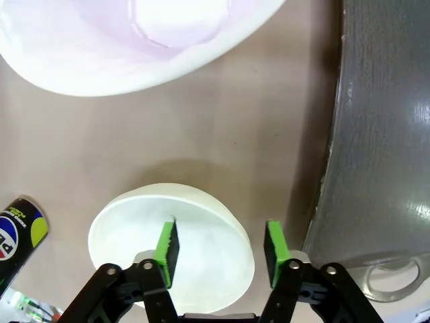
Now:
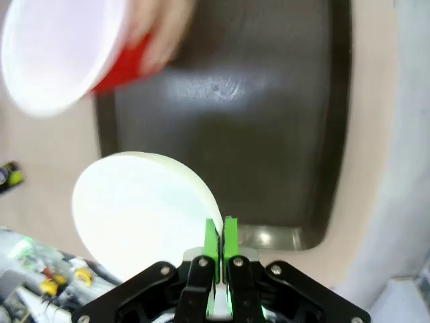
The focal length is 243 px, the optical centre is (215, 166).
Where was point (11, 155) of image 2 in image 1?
[16, 187]
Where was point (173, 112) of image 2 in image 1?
[412, 130]
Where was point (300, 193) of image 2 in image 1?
out of view
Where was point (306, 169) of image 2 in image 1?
out of view
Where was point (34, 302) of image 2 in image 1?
out of view
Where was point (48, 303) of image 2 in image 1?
out of view
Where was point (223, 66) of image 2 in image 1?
out of view
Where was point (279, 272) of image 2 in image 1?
on the gripper
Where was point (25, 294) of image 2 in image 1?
out of view
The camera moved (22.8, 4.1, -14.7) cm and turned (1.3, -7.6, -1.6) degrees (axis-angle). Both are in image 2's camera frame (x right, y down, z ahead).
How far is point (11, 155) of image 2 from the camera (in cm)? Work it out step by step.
Match in image 1: (16, 187)
Lens distortion: too large to triangulate
Depth by eye ≈ 35.8 cm
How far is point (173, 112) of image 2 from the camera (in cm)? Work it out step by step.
Match in image 1: (412, 130)
Lens distortion: too large to triangulate
Depth by eye ≈ 27.5 cm
